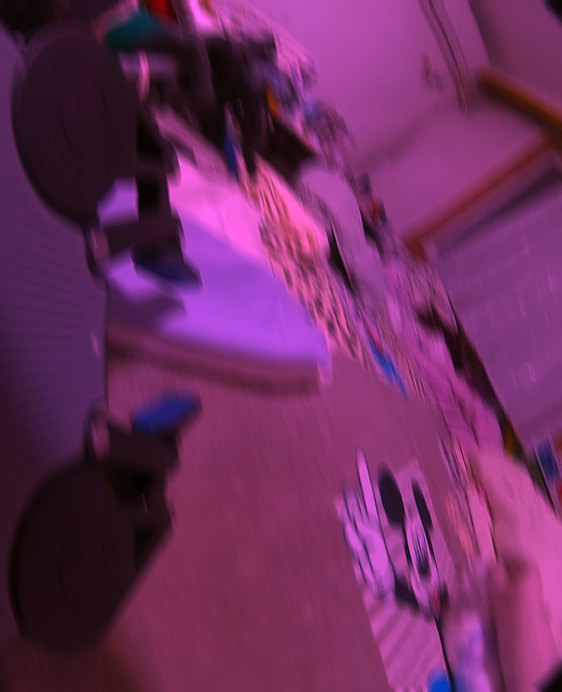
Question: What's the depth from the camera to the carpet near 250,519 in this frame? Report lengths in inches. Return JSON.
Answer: {"answer_in": 5.3}

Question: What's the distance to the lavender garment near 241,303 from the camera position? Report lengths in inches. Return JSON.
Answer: {"answer_in": 7.3}

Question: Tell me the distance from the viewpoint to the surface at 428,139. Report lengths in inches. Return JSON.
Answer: {"answer_in": 71.1}

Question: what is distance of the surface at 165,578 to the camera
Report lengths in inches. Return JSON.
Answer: {"answer_in": 3.4}

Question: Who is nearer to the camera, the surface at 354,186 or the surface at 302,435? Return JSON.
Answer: {"answer": "surface at 302,435"}

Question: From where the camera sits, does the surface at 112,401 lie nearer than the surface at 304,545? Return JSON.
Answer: {"answer": true}

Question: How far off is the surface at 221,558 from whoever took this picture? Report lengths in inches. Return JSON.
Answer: {"answer_in": 4.3}

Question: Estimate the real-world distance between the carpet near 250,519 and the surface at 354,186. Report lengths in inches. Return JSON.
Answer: {"answer_in": 90.5}

